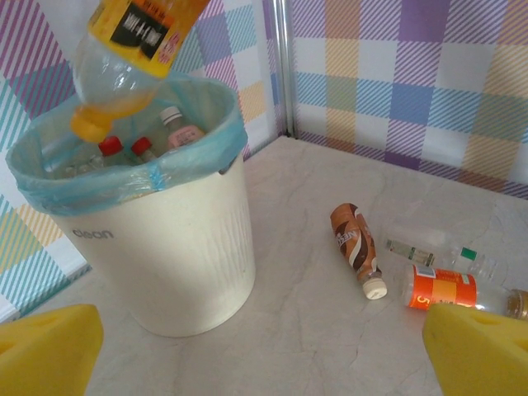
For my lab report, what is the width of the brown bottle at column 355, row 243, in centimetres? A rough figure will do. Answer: The brown bottle at column 355, row 243 is approximately 5 centimetres in width.
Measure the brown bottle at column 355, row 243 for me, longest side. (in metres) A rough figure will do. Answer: Based on the photo, the length of the brown bottle at column 355, row 243 is estimated at 0.16 metres.
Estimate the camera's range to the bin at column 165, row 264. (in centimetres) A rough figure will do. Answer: In this image, the depth of the bin at column 165, row 264 is roughly 37 centimetres.
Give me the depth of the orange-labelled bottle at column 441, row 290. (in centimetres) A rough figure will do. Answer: Looking through the camera, the orange-labelled bottle at column 441, row 290 is about 42 centimetres away.
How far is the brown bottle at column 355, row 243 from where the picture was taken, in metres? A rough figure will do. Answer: Along the camera's viewing axis, the brown bottle at column 355, row 243 is 0.51 metres out.
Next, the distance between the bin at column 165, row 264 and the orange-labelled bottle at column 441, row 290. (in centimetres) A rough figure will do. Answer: The direct distance between the bin at column 165, row 264 and the orange-labelled bottle at column 441, row 290 works out to 35 centimetres.
